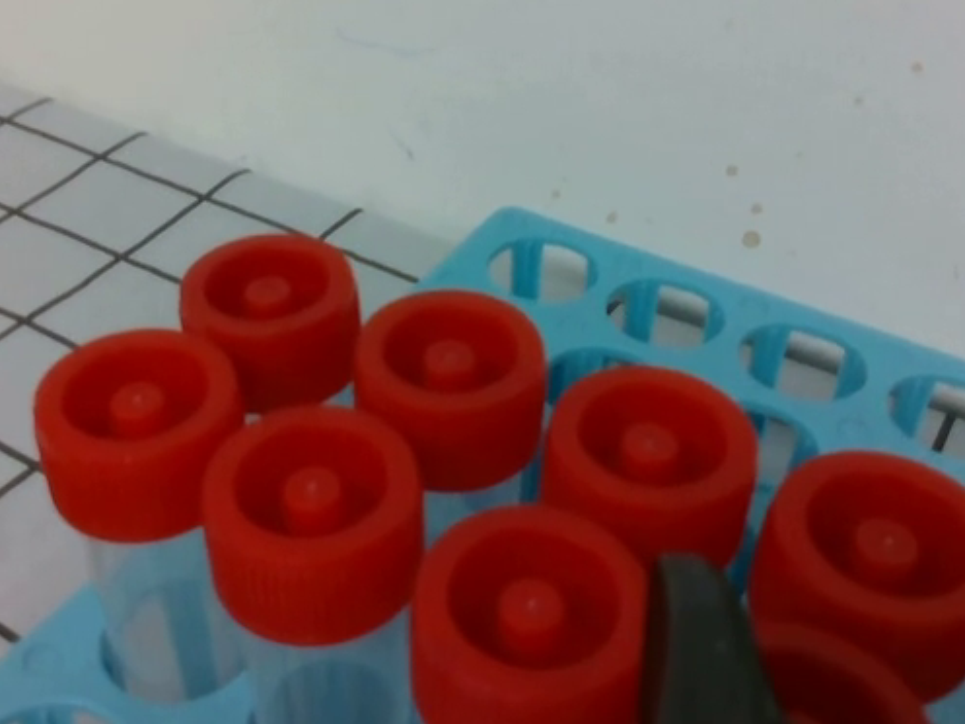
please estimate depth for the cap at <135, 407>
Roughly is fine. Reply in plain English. Roughly 6 inches from the viewpoint.
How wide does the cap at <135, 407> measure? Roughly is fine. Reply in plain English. Approximately 1 inch.
